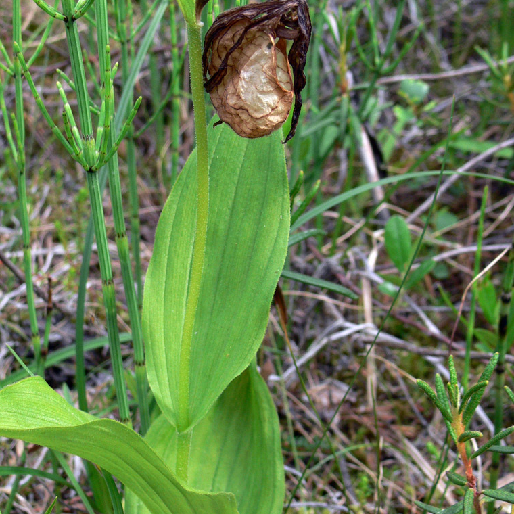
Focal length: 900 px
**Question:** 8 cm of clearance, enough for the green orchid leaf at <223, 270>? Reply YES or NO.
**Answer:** YES.

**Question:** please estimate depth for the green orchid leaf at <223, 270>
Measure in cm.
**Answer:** 29.2

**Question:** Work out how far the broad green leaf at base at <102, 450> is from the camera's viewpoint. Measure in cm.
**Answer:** 25.0

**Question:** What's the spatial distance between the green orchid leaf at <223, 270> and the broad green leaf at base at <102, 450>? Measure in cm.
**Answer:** 7.3

